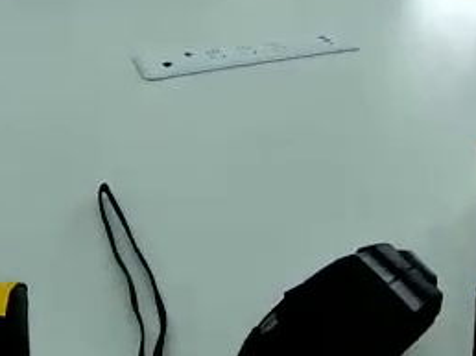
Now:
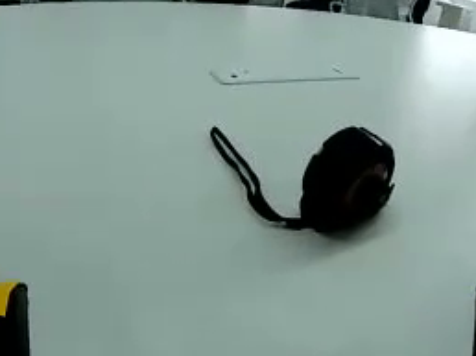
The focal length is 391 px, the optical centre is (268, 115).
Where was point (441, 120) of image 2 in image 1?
out of view
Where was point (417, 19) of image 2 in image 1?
out of view
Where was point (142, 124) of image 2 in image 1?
[6, 179]
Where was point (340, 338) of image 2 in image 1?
out of view
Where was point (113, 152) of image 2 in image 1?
out of view
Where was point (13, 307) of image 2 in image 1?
on the gripper
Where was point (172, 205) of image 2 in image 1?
out of view
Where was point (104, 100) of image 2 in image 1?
out of view
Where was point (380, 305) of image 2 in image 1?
out of view
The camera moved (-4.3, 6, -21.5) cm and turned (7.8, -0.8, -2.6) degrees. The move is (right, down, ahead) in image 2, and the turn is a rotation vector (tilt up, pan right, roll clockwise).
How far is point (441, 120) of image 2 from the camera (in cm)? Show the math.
Same point in image 1: out of view, so can't triangulate
Depth by eye: about 64.5 cm
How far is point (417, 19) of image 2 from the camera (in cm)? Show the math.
Same point in image 1: out of view, so can't triangulate
Depth by eye: about 454.7 cm
